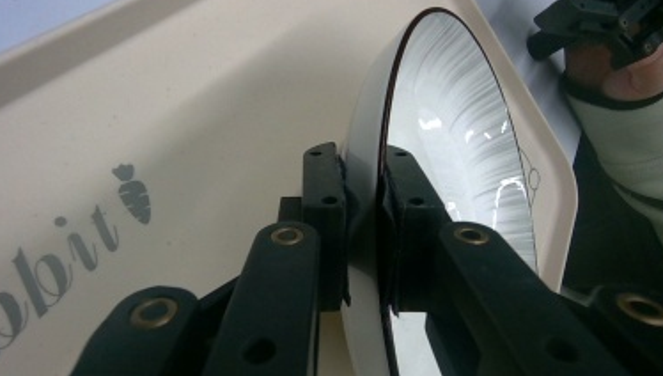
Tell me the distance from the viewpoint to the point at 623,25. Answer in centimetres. The point at 623,25 sits about 23.3 cm away.
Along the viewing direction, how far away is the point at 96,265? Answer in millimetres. That's 115 mm.
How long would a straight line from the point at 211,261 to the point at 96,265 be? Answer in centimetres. My estimate is 3.6 cm.
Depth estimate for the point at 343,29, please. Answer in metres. About 0.204 m.
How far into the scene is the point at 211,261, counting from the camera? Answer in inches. Depth: 5.4 in.
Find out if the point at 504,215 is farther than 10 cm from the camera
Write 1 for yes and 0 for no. 1
